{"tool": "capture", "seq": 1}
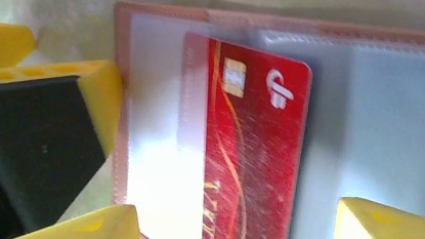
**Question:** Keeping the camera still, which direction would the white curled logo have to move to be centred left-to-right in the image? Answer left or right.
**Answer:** Left

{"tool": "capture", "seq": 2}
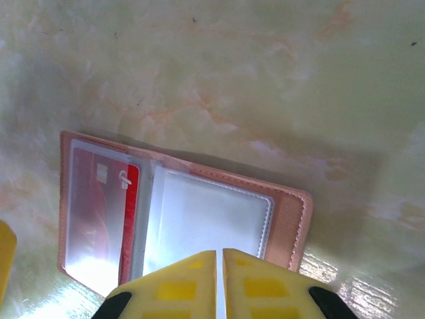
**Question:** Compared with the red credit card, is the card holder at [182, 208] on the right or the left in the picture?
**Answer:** Right

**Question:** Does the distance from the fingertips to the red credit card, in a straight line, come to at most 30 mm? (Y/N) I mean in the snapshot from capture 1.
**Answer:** N

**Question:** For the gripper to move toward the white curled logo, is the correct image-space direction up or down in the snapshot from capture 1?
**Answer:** Up

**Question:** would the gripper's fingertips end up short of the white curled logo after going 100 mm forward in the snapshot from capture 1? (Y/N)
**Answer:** N

